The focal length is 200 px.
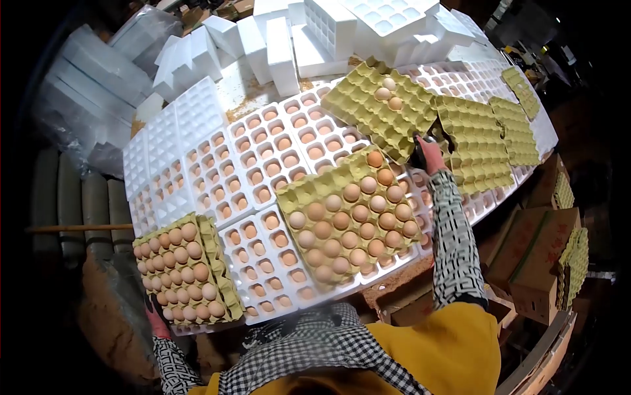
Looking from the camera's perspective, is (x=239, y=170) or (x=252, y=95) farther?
(x=252, y=95)

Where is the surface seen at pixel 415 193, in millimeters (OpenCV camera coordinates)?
(277, -27, 523)

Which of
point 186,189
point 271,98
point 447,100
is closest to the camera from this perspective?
point 447,100

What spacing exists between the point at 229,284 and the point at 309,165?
38.8cm

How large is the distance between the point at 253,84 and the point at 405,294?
1515mm

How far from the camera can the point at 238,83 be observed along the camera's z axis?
0.650 metres

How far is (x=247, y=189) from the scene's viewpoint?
20.90 inches

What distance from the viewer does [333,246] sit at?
0.465 meters

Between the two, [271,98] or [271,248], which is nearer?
[271,248]

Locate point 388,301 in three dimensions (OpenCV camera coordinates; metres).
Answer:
(0.498, 0.692, 1.242)

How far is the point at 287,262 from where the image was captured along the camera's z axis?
1.773ft

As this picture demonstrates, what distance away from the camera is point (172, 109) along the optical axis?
1.868 feet

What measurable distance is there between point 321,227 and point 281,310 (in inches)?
10.50

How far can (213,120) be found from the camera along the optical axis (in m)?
0.559

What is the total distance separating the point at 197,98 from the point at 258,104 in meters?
0.247

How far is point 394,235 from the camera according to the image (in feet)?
1.533

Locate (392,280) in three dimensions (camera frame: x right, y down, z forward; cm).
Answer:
(50.6, 52.7, 123.3)

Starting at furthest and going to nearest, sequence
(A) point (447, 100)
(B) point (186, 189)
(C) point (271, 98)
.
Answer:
(C) point (271, 98)
(B) point (186, 189)
(A) point (447, 100)

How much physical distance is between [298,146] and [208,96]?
1.372 ft

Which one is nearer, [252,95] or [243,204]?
[243,204]

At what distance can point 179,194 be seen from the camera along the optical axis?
539 millimetres

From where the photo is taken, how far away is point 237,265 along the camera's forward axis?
20.46 inches

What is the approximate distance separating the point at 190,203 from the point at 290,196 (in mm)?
339
